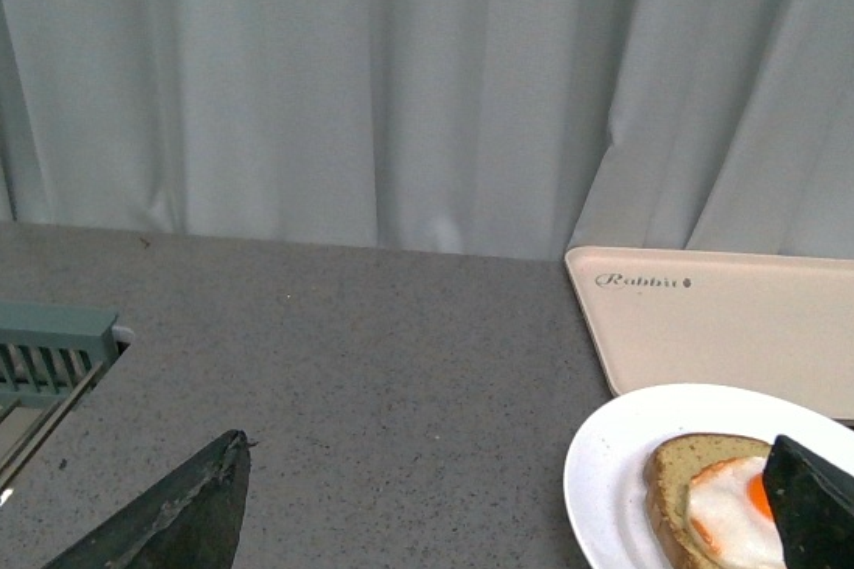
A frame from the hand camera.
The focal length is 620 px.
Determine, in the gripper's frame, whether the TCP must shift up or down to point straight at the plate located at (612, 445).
down
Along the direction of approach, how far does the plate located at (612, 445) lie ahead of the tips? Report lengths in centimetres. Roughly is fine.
23cm
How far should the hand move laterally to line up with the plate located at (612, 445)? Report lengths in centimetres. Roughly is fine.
right by 10cm
